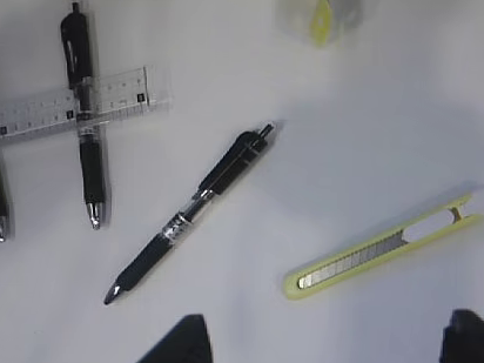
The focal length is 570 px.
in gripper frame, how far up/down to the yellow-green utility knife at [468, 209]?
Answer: down: 50 mm
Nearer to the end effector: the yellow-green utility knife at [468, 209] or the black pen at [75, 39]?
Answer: yellow-green utility knife
